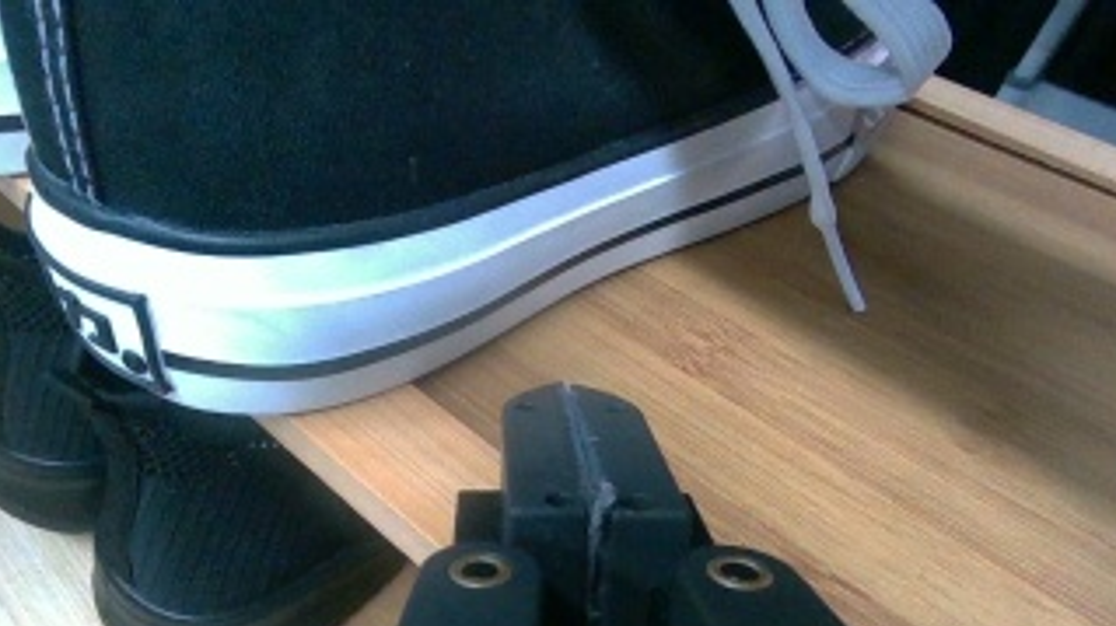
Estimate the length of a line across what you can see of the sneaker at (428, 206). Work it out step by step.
Actual size: about 14.1 cm
Opposite edges: (33, 206), (830, 206)
Size in pixels = 830 - 33 = 797 px
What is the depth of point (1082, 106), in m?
1.329
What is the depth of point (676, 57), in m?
0.137
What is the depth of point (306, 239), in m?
0.105
